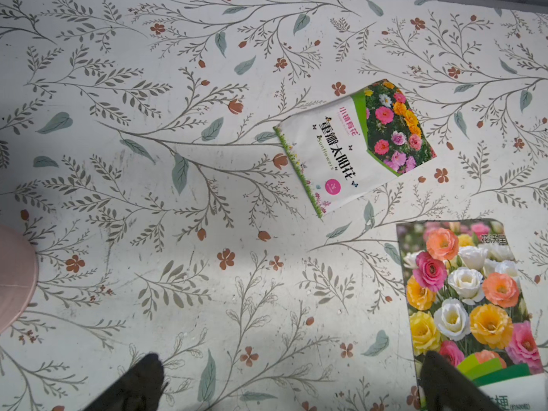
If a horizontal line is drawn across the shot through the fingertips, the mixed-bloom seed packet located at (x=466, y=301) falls above it.
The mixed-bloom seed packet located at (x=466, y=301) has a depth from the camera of 10 in.
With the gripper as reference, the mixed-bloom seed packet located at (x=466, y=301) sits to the right.
